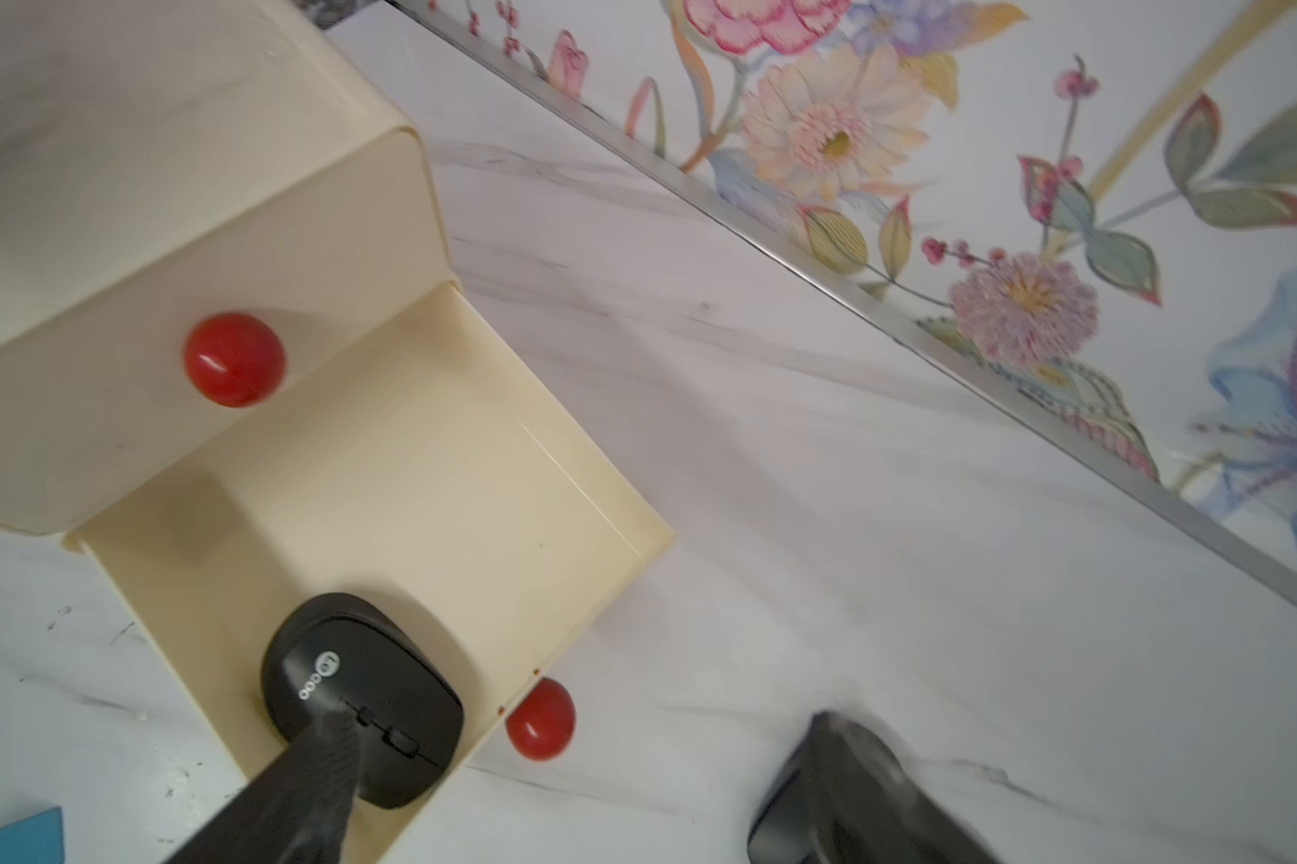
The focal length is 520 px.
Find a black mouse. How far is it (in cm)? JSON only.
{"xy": [338, 660], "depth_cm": 23.3}
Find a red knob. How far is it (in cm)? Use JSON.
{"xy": [233, 348], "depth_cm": 17.6}
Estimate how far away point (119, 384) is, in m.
0.172
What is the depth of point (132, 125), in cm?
17.9
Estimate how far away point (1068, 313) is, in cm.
37.2
